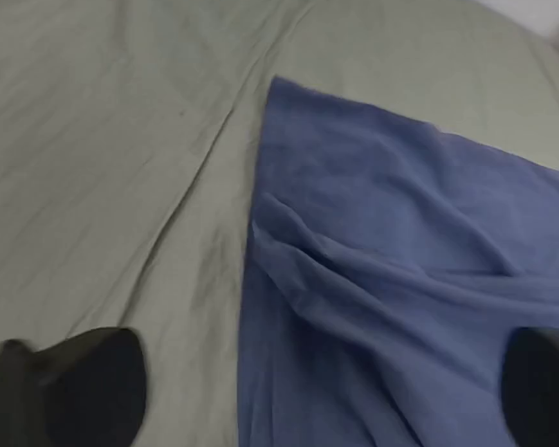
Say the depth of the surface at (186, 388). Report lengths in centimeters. Somewhere near 18.1 centimeters.
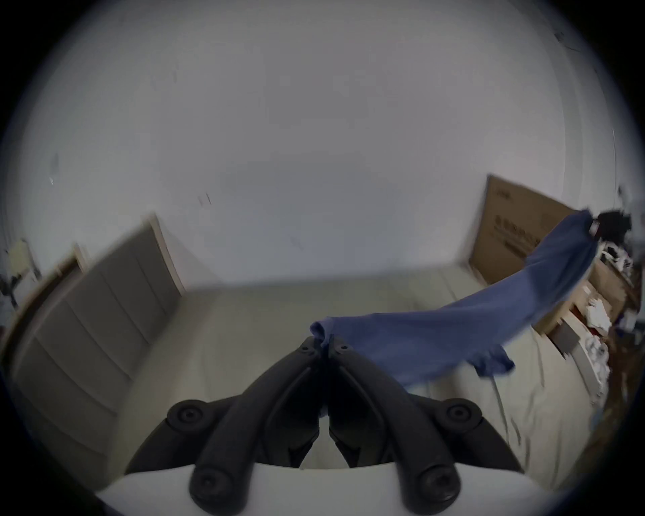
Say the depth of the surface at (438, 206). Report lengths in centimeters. Somewhere near 70.0 centimeters.
